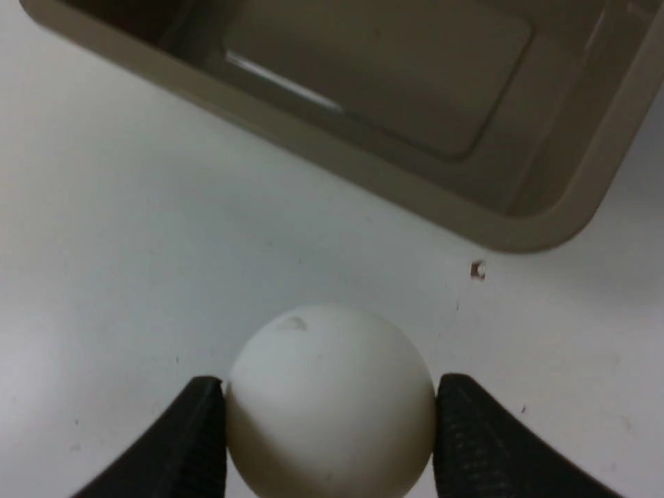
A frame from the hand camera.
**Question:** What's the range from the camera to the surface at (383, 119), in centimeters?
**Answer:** 37.6 cm

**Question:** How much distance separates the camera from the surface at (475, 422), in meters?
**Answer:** 0.095 m

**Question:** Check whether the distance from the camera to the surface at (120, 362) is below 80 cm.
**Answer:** yep

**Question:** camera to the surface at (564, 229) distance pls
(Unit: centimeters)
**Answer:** 25.6 cm

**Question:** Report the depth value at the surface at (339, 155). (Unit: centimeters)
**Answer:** 27.3 cm

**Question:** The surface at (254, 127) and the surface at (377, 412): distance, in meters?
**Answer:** 0.205 m

